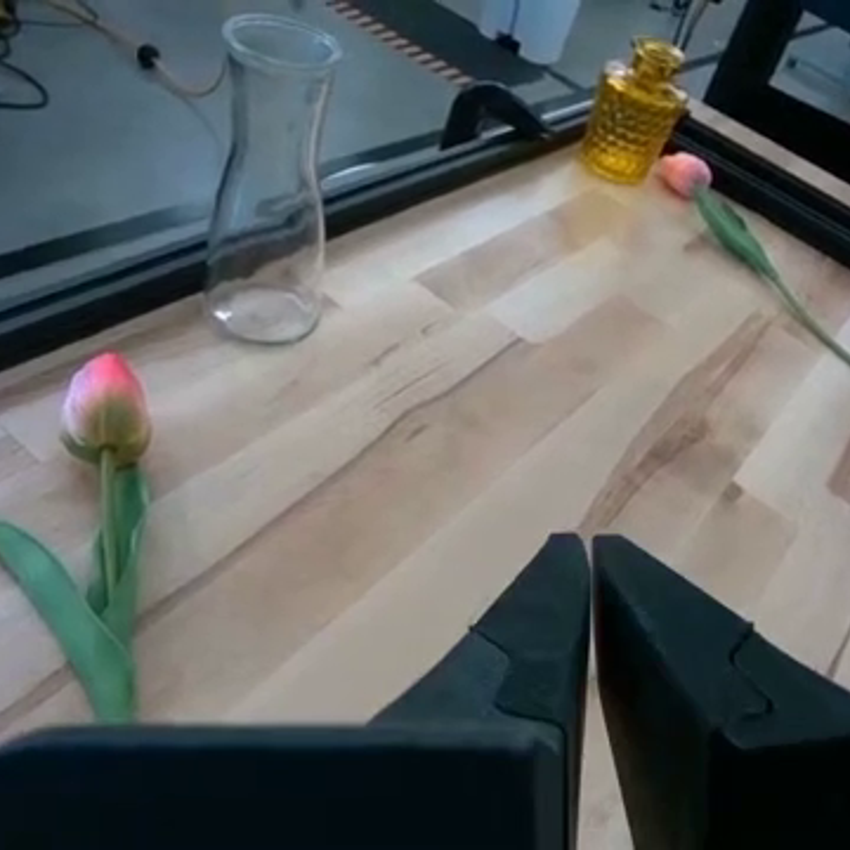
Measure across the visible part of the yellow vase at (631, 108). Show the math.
Actual size ~ 6.5 cm
Edge pixels: (597, 99), (676, 120)
Apparent size = sqrt((676 - 597)**2 + (120 - 99)**2) = 82 px
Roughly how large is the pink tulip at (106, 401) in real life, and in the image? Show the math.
Actual size ~ 3.9 cm
Edge pixels: (106, 355), (106, 449)
Apparent size = 449 - 355 = 94 px
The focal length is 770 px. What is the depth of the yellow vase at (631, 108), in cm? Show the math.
Depth = focal length * actual size / apparent size = 770 * 6.5 / 82 = 61.0 cm
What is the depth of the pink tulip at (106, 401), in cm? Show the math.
Depth = focal length * actual size / apparent size = 770 * 3.9 / 94 = 31.9 cm
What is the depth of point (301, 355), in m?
0.387
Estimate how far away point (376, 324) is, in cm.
42.1
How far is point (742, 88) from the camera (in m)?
1.413
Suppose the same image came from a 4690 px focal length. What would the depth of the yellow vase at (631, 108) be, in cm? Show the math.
Depth = focal length * actual size / apparent size = 4690 * 6.5 / 82 = 371.8 cm
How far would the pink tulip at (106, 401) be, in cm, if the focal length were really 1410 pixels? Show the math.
Depth = focal length * actual size / apparent size = 1410 * 3.9 / 94 = 58.5 cm
